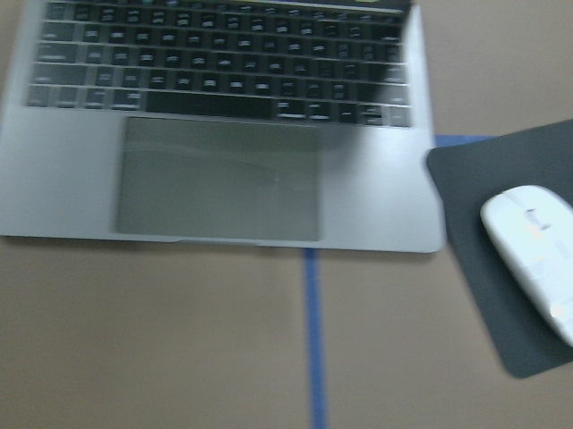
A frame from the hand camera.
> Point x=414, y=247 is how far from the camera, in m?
0.281
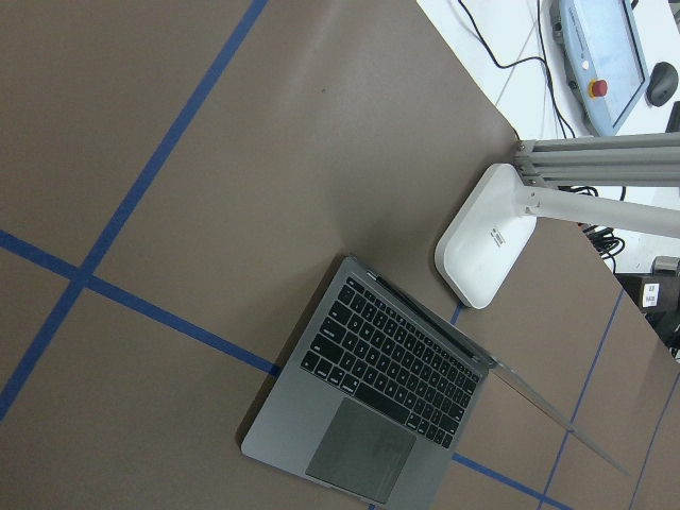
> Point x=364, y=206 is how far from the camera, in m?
0.507
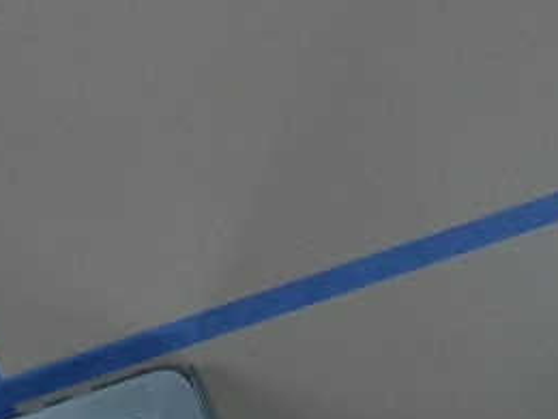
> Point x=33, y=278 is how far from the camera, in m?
0.304
